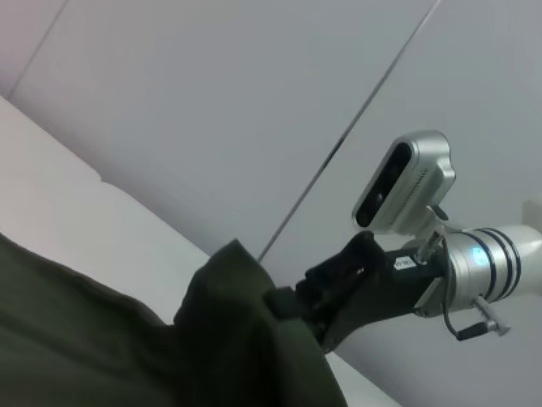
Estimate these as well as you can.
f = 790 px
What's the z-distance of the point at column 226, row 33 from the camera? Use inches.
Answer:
The point at column 226, row 33 sits about 37.3 inches away.
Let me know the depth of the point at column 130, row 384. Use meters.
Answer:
I'd estimate 0.501 meters.
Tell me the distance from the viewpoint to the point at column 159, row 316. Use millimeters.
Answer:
That's 668 millimeters.
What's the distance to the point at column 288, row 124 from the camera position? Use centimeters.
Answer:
That's 92.9 centimeters.
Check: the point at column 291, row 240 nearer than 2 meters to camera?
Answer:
yes
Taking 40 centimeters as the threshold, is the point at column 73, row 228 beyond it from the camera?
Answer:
yes
